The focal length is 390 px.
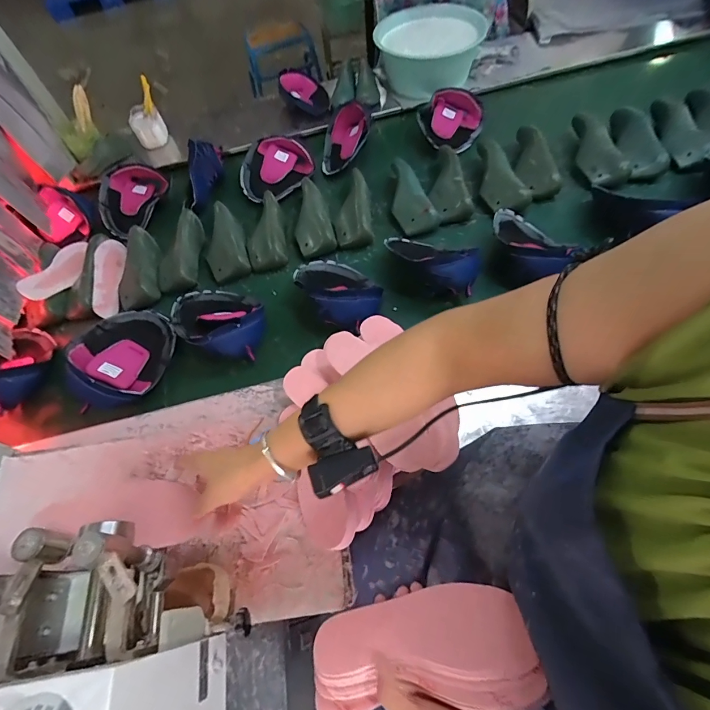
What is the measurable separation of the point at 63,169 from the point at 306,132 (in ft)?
2.363

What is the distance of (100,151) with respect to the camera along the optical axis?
1137 millimetres

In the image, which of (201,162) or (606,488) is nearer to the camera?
(606,488)

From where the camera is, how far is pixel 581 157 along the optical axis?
952 mm

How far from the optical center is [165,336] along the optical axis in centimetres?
82.7

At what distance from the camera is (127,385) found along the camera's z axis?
738 mm

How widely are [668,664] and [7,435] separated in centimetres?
101.1

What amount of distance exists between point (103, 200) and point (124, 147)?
237 millimetres

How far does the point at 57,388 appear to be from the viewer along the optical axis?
759mm

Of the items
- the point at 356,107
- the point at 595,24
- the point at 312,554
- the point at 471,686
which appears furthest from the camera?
the point at 595,24

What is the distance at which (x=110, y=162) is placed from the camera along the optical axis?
45.48 inches

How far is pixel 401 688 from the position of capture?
363 millimetres

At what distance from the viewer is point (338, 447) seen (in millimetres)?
401

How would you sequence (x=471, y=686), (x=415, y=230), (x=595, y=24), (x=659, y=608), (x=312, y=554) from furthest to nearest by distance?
(x=595, y=24), (x=415, y=230), (x=312, y=554), (x=471, y=686), (x=659, y=608)

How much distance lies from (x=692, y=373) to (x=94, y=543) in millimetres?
484

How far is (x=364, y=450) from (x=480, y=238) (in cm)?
70.5

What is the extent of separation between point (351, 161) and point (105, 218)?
664mm

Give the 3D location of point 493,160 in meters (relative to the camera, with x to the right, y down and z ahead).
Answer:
(0.378, -0.531, 1.059)

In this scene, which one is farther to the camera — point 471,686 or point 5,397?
point 5,397

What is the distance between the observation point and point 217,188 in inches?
43.19

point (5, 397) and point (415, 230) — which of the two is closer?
point (5, 397)

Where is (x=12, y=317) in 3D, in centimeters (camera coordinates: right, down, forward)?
(-69.4, -7.5, 78.6)

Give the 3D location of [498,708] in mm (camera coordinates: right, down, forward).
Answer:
(123, 303, 332)
